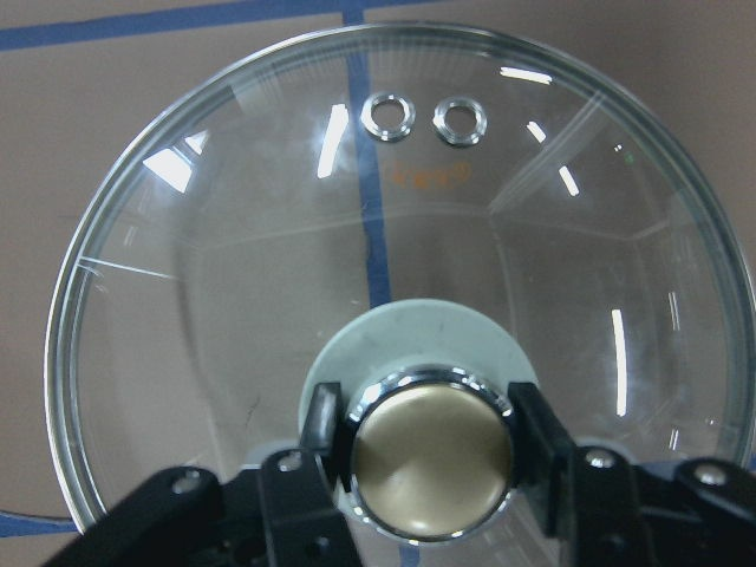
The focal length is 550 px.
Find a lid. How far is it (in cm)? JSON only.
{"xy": [360, 168], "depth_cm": 24.6}
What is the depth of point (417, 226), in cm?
25.6
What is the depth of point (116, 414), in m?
0.242
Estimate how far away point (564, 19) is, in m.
0.232
